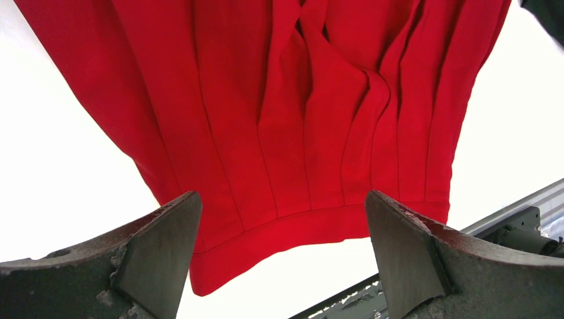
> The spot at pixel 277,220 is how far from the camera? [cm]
approximately 28.5 cm
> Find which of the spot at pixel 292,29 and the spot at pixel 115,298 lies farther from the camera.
the spot at pixel 292,29
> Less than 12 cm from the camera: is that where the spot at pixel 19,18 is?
no
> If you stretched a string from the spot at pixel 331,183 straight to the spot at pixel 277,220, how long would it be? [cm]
approximately 7.1 cm
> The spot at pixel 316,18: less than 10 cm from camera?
no
